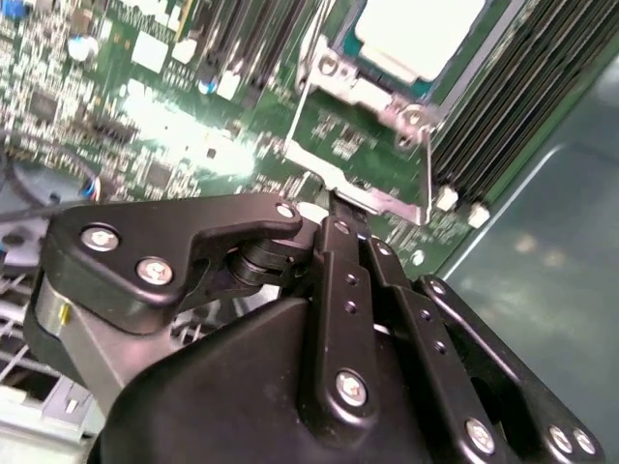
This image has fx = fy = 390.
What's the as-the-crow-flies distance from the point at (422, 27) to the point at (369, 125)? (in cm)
5

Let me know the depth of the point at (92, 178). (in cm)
18

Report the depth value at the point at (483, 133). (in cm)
19

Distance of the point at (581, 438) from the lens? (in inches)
3

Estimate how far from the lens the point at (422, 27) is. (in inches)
6

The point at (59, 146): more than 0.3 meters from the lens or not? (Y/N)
N.

